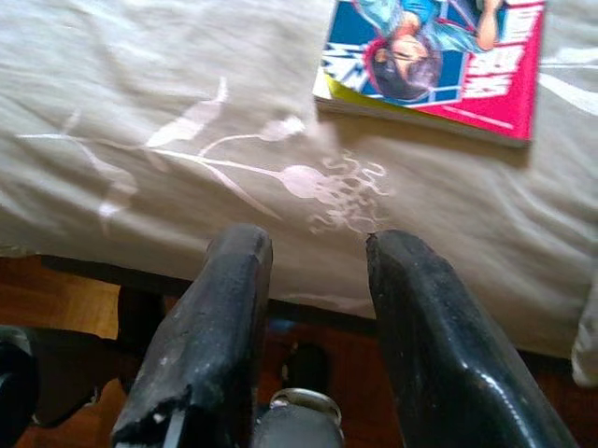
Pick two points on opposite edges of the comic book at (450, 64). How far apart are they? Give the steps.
Real size ~ 14.5 cm
Endpoints: (323, 52), (536, 73)
Size in pixels = sqrt((536 - 323)**2 + (73 - 52)**2) = 214 px
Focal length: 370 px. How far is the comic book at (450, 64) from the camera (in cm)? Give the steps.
Depth = focal length * real size / size in pixels = 370 * 14.5 / 214 = 25.1 cm
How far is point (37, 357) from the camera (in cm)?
41.5
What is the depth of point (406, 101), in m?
0.24
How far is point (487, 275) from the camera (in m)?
0.25
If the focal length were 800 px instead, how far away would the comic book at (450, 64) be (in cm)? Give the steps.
Depth = focal length * real size / size in pixels = 800 * 14.5 / 214 = 54.2 cm
